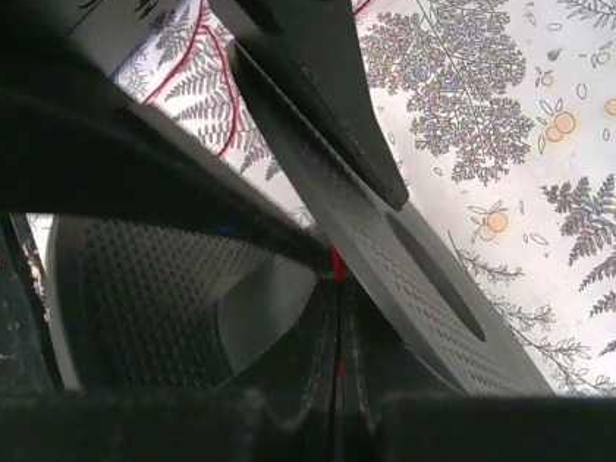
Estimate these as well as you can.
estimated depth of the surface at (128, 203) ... 4 inches
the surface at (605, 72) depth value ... 11 inches
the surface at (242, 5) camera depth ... 4 inches
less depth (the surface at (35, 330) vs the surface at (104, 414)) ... The surface at (104, 414)
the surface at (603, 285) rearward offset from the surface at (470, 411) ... 9 inches
